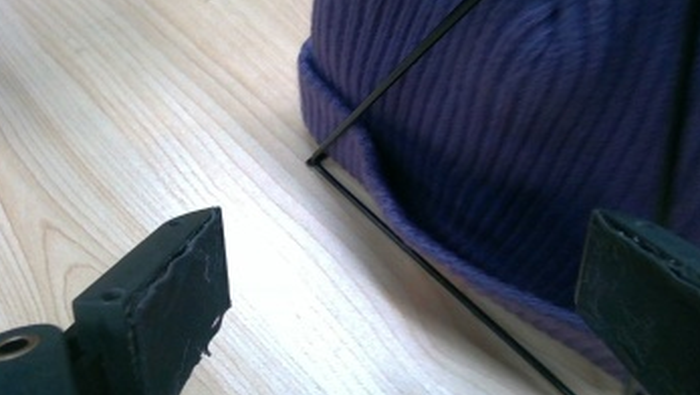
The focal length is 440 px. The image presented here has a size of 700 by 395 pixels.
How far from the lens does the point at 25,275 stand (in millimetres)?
204

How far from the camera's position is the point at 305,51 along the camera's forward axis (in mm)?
210

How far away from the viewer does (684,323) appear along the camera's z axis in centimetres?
6.4

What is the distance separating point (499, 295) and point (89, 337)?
5.34 inches

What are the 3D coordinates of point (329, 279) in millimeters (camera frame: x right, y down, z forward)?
(-9, 39, 210)

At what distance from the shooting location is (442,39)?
138mm

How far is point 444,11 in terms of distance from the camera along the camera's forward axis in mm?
134

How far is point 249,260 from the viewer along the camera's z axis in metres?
0.213

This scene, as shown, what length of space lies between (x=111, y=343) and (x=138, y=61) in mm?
269

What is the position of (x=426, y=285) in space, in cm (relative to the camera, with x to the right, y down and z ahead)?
(3.7, 4.2, 21.0)

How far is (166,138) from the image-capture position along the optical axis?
25.3 centimetres

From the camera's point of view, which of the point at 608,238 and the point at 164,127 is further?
the point at 164,127

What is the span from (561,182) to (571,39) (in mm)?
48

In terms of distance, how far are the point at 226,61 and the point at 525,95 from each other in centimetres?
21.7

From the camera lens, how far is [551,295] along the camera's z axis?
0.174m

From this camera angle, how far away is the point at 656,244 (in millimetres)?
71

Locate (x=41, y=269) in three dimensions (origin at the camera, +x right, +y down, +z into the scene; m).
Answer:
(-0.143, 0.033, 0.206)

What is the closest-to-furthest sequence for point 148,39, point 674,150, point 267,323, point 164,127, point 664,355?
1. point 664,355
2. point 674,150
3. point 267,323
4. point 164,127
5. point 148,39

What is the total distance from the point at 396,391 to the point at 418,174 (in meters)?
0.093

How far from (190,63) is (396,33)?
18.3 cm

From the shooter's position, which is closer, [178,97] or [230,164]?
[230,164]

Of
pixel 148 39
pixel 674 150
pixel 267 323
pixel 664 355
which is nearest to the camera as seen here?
pixel 664 355

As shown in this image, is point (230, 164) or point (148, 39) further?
point (148, 39)
